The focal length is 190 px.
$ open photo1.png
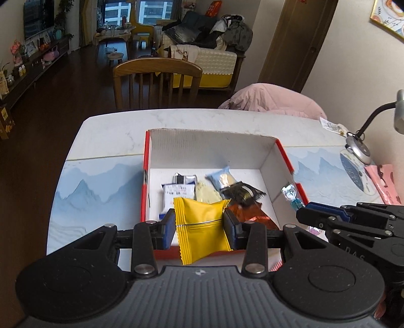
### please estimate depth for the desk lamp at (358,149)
The camera is 0.64 m from the desk lamp at (358,149).

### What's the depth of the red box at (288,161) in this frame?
0.35 m or so.

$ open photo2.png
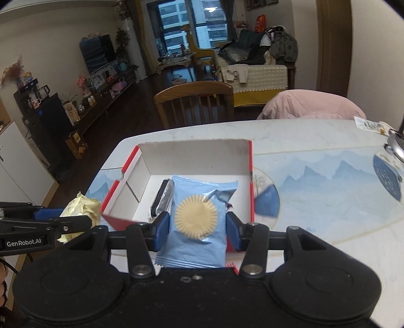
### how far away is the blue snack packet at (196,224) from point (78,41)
~3.76 m

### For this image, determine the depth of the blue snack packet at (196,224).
Its depth is about 0.13 m.

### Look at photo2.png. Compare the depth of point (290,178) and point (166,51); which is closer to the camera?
Point (290,178) sits closer.

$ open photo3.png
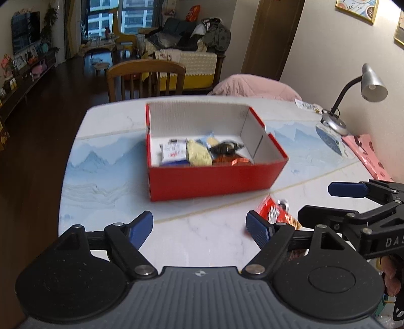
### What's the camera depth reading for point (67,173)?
0.37 m or so.

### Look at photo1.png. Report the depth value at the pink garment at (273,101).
That's 0.81 m.

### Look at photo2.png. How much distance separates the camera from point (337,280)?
I'd estimate 0.04 m.

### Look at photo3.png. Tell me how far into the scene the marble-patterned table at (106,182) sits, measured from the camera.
The marble-patterned table at (106,182) sits about 0.38 m away.

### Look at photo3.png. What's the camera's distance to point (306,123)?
About 0.74 m from the camera.

